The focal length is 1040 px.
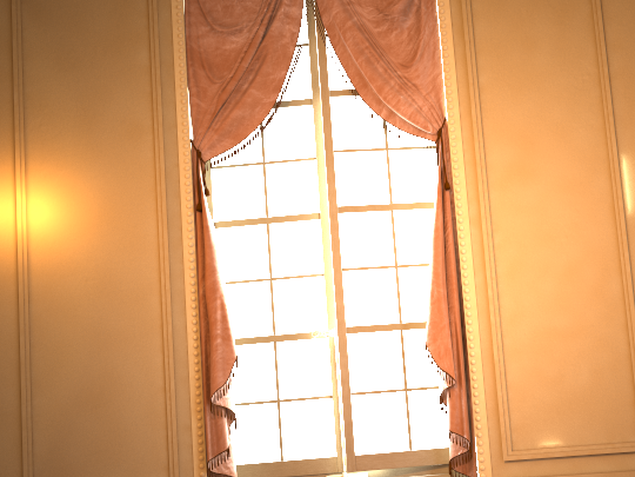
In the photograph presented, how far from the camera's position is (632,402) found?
15.2ft

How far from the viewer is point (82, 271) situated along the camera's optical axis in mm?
5186

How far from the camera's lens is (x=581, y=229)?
4857 millimetres

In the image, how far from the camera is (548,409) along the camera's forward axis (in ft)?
15.8

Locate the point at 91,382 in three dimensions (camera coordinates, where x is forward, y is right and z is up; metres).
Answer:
(5.09, -1.07, -0.69)

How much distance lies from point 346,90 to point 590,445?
2.21 m

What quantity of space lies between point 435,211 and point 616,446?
1.42 m

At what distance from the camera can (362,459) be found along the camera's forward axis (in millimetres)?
5118

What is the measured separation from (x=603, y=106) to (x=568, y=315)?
1.00 metres

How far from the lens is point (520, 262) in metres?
4.97

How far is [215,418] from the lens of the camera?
5052 millimetres

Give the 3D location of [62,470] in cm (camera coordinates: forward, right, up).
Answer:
(498, -118, -108)

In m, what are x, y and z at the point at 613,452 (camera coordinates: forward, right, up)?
(4.61, 1.34, -0.97)

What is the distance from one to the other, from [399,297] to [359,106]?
1.03 metres

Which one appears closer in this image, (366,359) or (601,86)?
(601,86)

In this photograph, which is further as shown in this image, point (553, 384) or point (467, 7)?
point (467, 7)

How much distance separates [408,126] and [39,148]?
181cm

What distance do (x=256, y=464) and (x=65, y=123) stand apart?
6.37ft

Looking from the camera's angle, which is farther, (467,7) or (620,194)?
(467,7)

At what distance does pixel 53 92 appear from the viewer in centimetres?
533

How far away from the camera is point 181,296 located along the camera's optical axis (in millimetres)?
5231
